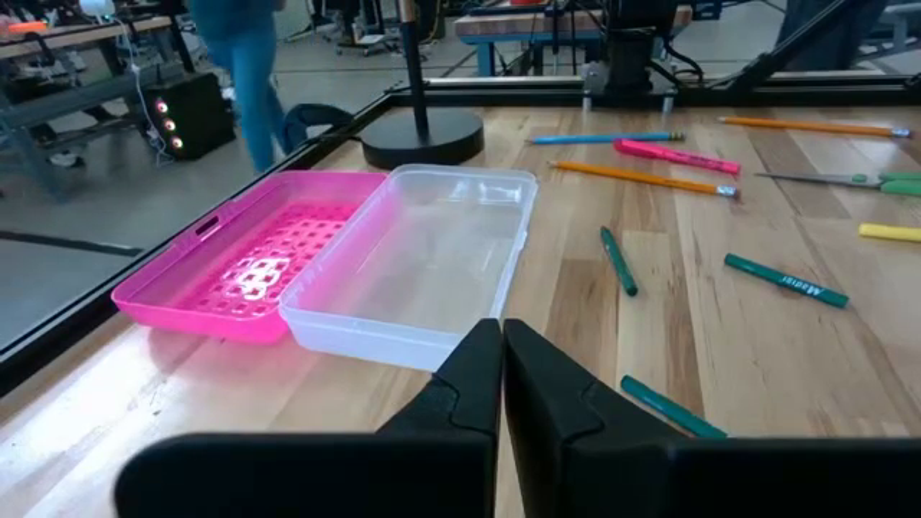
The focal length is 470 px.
Q1. To reach the teal pencil located at 701,425 from the image centre, should the gripper move towards or away from the image's right edge?
(A) away from
(B) towards
A1. B

Q2. In an unaltered print of this photo, which half, right or left, should you tell a friend to check for the teal pencil located at 701,425?
(A) right
(B) left
A2. A

